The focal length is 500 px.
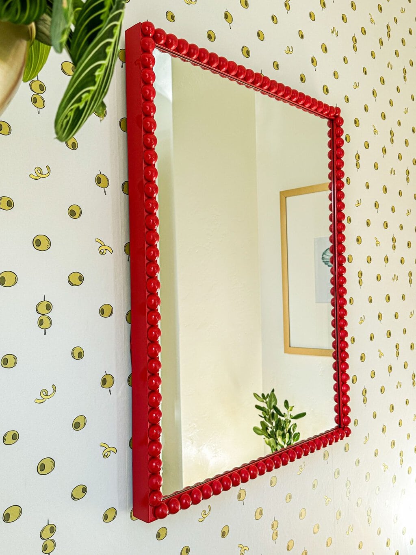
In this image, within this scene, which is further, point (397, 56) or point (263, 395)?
point (397, 56)

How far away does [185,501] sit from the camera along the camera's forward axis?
2.71 ft

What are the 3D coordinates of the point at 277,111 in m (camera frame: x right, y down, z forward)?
(0.15, -0.35, 1.08)

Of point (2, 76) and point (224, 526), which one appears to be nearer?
point (2, 76)

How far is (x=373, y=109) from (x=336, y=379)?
79 cm

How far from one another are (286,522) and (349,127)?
0.99 meters

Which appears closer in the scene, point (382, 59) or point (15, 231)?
point (15, 231)

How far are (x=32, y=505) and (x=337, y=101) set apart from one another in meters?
1.15

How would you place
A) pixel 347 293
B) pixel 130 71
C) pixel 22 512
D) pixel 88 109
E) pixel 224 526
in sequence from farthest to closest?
pixel 347 293 > pixel 224 526 > pixel 130 71 > pixel 22 512 > pixel 88 109

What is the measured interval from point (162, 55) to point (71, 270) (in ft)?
1.27

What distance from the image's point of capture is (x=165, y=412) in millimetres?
815

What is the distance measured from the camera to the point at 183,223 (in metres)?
0.86

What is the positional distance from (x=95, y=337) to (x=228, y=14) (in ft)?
2.27

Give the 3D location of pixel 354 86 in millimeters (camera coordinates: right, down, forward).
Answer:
(403, -525, 1385)

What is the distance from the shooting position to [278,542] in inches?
42.8

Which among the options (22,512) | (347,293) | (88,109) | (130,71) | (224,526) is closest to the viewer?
(88,109)

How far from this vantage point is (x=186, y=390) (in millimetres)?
847

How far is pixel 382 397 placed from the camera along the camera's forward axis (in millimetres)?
1457

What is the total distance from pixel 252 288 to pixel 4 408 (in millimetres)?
510

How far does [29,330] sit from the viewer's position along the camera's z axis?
0.69 m

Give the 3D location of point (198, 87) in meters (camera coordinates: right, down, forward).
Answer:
(-0.02, -0.34, 0.89)

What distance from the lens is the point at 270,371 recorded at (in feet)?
3.36

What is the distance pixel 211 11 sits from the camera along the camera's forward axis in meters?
0.97
